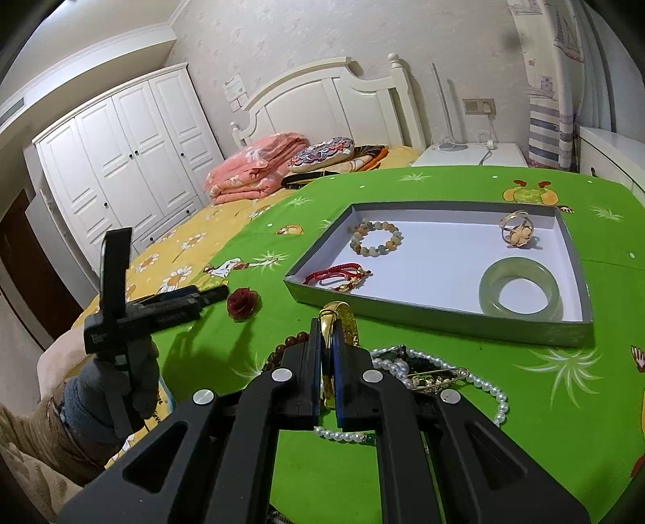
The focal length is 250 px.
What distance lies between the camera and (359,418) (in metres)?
0.065

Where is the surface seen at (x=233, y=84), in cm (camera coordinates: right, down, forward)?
(-78.1, -157.0, 160.9)

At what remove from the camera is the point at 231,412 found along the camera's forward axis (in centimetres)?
6.5

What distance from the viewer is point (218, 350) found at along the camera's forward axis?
0.257 meters

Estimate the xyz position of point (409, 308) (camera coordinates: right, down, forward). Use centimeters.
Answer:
(6.6, 3.2, 18.2)

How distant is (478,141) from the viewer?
1.010 meters

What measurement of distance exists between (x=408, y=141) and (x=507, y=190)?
3.675 ft

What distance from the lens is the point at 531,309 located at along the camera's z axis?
0.500 ft

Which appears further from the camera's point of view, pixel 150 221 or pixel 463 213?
pixel 150 221

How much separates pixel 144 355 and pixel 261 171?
1.361 m

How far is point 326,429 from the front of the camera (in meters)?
0.148

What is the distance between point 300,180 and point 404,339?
3.815ft

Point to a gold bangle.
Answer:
(341,318)

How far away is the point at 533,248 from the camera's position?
0.649 feet

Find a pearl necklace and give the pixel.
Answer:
(487,386)

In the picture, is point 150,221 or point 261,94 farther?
point 150,221

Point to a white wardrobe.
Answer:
[120,161]

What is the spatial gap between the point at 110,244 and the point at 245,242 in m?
0.317

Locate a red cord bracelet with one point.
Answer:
(335,272)

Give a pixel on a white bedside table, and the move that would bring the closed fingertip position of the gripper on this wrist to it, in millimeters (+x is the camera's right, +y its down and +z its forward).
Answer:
(471, 155), offset (652, -529, 752)

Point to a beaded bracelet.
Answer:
[375,238]

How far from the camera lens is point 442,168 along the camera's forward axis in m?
0.453

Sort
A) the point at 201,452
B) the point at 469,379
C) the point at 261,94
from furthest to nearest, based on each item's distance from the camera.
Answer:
the point at 261,94, the point at 469,379, the point at 201,452
